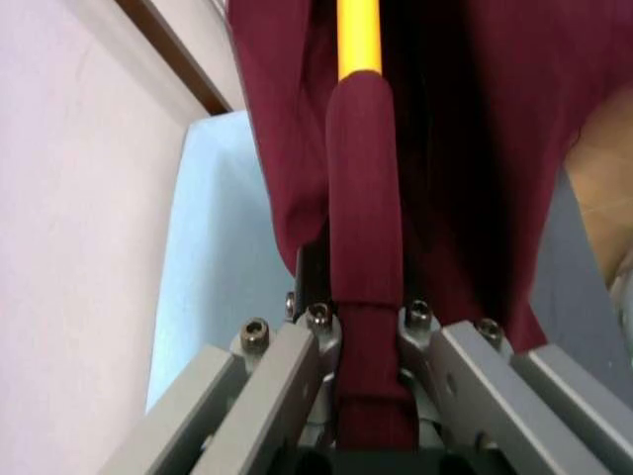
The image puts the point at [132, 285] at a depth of 55.6 centimetres.
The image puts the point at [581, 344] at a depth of 56.4 centimetres.
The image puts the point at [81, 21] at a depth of 56.8 centimetres.
